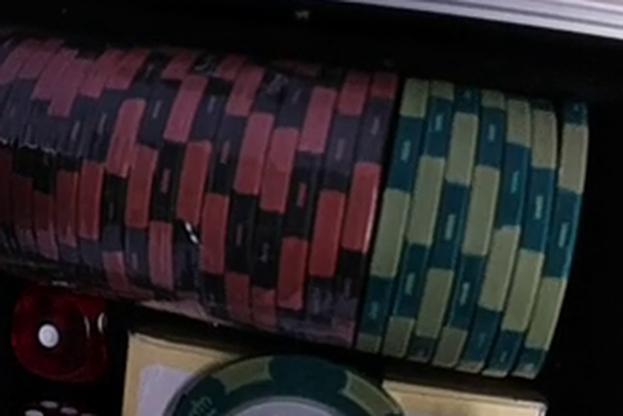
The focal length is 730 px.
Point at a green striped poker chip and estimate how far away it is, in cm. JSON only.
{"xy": [396, 197], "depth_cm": 8.4}
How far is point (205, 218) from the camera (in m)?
0.088
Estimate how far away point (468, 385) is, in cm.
10.2
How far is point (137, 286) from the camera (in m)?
0.095
